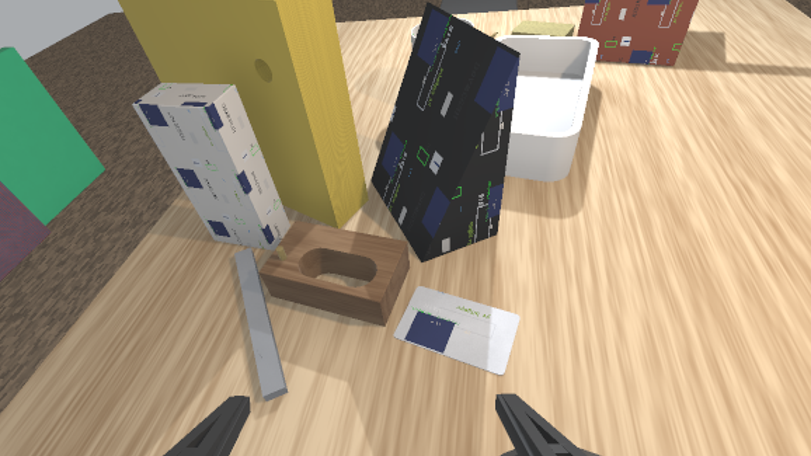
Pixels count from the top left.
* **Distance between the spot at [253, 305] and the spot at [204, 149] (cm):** 13
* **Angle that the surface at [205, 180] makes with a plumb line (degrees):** 0
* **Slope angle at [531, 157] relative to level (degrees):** 90
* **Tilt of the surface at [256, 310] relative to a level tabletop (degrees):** 0
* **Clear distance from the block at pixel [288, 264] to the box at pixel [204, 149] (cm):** 3
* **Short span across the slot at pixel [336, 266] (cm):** 3
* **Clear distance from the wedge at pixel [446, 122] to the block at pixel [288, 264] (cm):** 1
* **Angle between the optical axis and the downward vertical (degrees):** 46
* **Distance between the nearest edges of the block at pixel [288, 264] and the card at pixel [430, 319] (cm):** 1
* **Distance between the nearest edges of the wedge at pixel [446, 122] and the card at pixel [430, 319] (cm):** 3
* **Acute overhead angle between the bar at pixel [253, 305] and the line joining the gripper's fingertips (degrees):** 69
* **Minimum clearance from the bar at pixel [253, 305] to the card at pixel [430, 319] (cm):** 9
